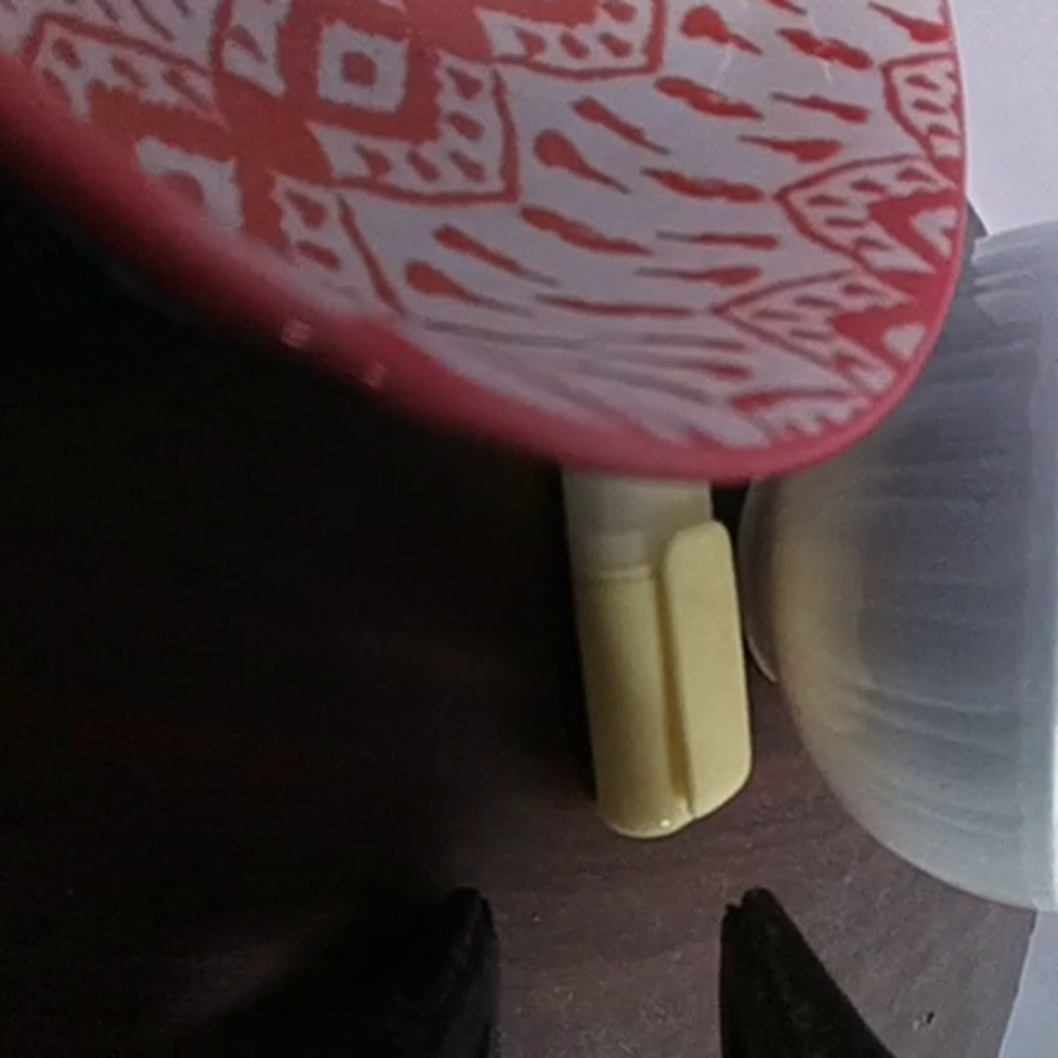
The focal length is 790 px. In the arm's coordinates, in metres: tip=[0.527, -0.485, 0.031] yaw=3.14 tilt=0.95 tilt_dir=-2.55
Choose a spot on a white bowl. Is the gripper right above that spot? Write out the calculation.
White bowl: at (943, 579)
Where the gripper would land: (520, 890)
Offset right in the image ≈ 0.018 m
Offset up in the image ≈ 0.045 m
Image right, in the arm's axes = (cos(yaw), sin(yaw)) = (cos(3.14), sin(3.14)) = (-1.000, 0.002)
Image up, in the arm's axes = (-sin(yaw), cos(yaw)) = (-0.002, -1.000)
Move = offset right · image right + offset up · image up = 0.018 · (-1.000, 0.002) + 0.045 · (-0.002, -1.000) = (-0.018, -0.045) m
Goal = tip + move = (0.527, -0.485) + (-0.018, -0.045) = (0.509, -0.530) m
Length of the move = √((-0.018)² + (-0.045)²) = 0.048 m
Lined up (within 0.02 m)? 0.048 ≥ 0.02, so no
